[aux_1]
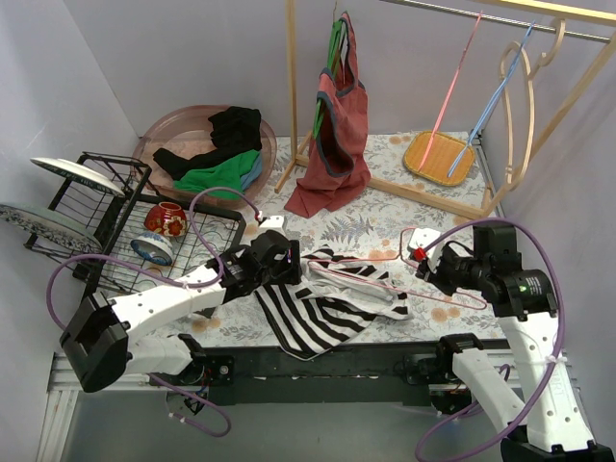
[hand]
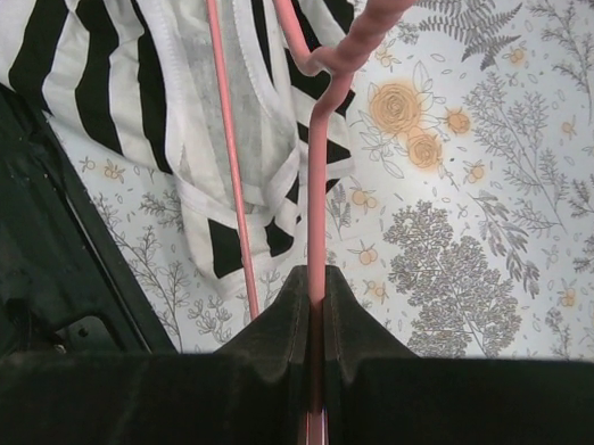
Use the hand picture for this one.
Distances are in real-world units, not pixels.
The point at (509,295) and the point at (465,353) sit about 63 mm from each other.
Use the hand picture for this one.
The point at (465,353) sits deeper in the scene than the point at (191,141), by 74 mm.
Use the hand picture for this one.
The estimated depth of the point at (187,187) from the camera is 287 mm.
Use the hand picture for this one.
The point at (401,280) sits 359 mm from the camera.
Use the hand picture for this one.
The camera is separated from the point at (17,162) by 314 mm.
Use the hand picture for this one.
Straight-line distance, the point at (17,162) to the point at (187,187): 126 mm.
